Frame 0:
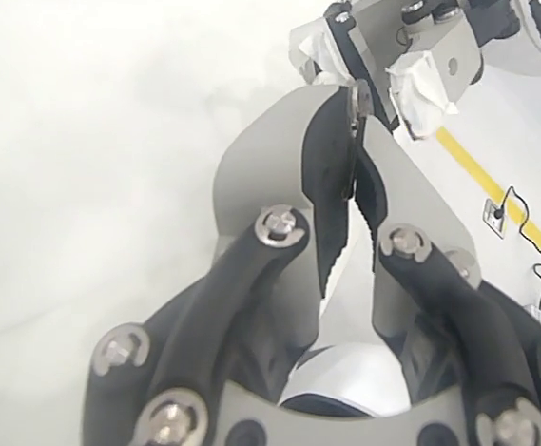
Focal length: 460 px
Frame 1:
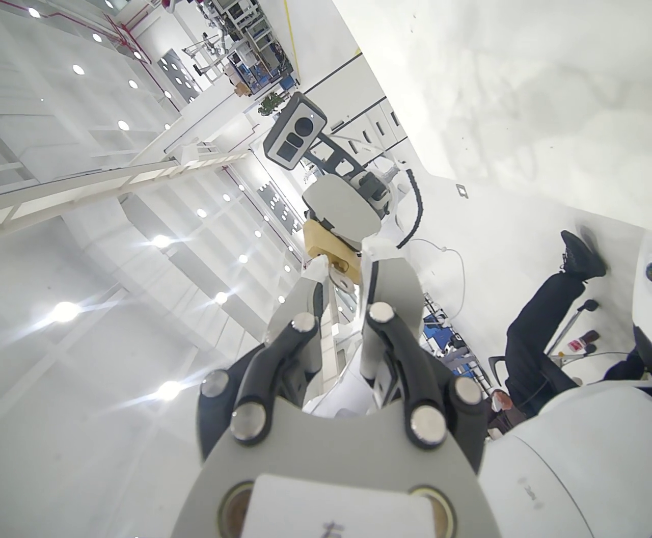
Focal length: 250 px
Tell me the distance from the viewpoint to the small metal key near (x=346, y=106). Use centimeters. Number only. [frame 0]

11.9

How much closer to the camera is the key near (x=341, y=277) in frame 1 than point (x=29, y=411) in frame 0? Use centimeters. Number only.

9.0

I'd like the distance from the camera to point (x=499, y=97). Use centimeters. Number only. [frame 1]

24.6

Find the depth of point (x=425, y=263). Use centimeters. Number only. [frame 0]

8.6

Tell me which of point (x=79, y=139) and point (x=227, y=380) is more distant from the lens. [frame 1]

point (x=79, y=139)

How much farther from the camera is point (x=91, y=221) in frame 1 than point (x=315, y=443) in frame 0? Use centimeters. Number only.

303.8

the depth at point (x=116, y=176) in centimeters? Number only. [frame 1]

311.3

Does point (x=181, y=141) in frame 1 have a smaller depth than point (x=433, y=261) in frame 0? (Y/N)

N

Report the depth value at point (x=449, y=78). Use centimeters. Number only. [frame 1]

29.9

